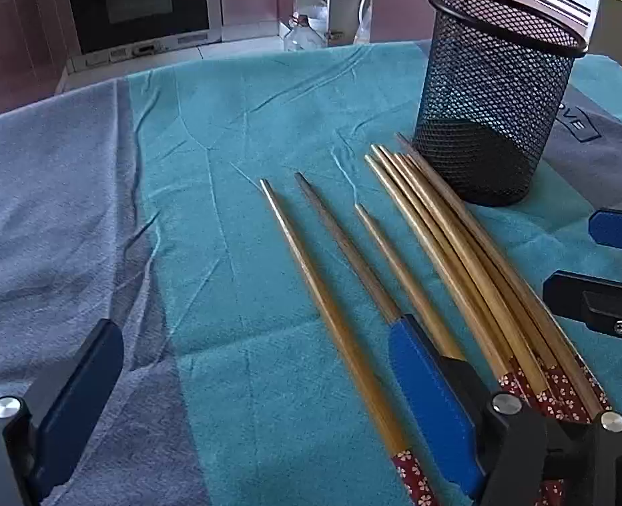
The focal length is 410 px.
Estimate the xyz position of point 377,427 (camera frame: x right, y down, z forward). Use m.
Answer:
(0.024, 0.060, 0.133)

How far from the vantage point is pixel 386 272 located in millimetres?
178

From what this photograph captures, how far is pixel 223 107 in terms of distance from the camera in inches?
10.09

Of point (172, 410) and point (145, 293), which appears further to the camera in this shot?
point (145, 293)

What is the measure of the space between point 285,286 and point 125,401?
7.9cm

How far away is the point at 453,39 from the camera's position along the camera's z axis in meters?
0.167

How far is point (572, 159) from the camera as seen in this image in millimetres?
252

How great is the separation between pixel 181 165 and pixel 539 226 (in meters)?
0.203

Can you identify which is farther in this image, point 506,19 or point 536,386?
point 506,19

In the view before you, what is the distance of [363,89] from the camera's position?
28.5cm

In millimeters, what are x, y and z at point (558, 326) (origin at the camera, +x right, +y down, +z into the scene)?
(112, 35, 159)

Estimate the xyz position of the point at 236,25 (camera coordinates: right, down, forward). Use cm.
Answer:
(-39.6, -129.2, 205.3)

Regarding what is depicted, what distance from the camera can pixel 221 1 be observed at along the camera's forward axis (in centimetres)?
191.6

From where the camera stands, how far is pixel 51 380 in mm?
73

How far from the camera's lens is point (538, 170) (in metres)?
0.239

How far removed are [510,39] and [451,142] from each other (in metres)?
0.067

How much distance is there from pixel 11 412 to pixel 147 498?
6.6 cm

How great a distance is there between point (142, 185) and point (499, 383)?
0.195 metres

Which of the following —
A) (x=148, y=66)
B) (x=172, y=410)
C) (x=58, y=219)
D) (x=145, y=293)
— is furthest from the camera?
(x=148, y=66)

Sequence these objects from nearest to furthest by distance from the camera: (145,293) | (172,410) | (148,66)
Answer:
(172,410)
(145,293)
(148,66)

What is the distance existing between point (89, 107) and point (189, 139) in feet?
0.284

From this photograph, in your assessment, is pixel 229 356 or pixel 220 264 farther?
pixel 220 264

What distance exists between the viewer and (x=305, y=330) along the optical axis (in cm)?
15.7
